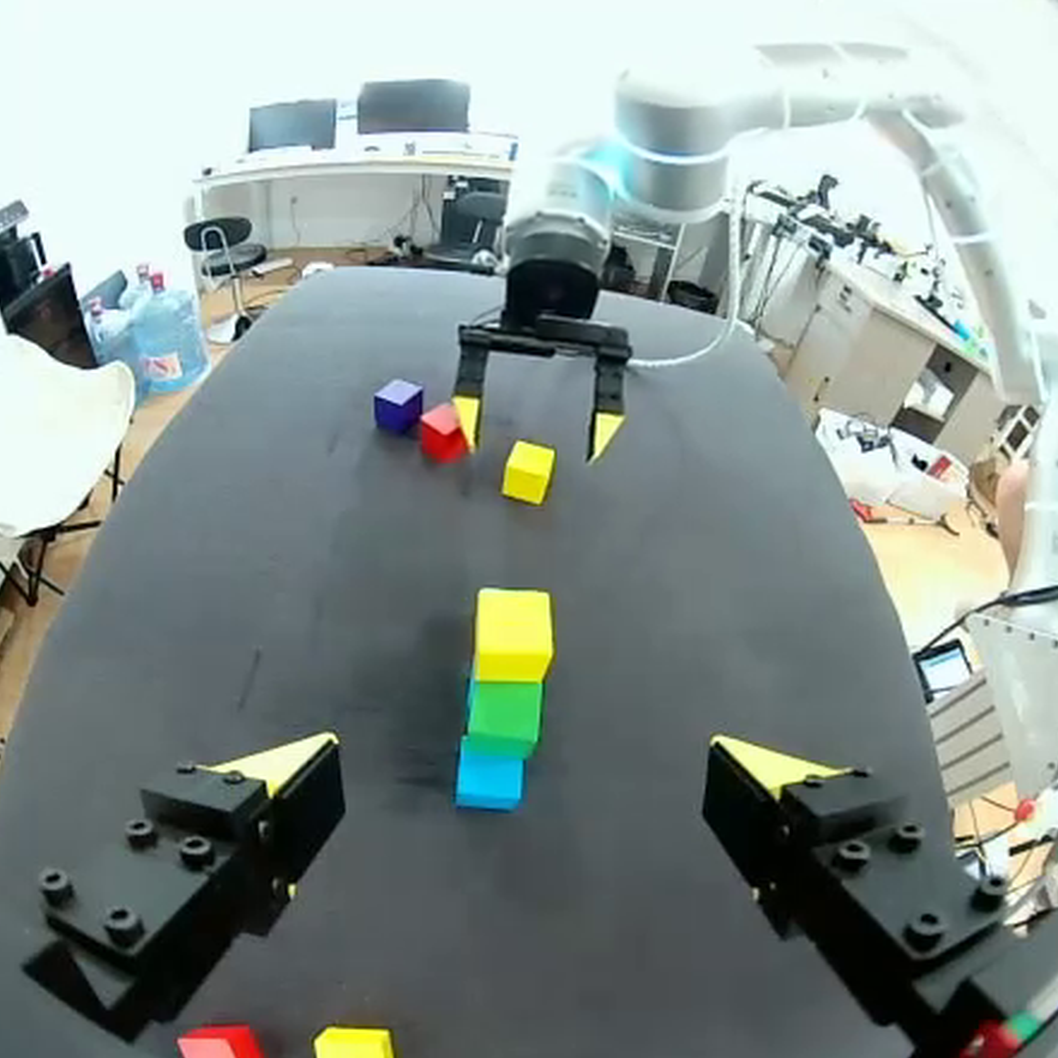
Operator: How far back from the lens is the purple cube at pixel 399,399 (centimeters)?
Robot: Close to 38.9 cm.
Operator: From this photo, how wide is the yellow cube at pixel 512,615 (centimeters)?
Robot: About 3.1 cm across.
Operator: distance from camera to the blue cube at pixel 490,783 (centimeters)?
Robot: 22.1 cm, roughly.
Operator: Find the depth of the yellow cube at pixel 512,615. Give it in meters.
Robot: It's about 0.213 m away.
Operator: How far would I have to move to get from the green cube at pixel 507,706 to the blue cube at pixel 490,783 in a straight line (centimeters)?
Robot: 4.1 cm or so.
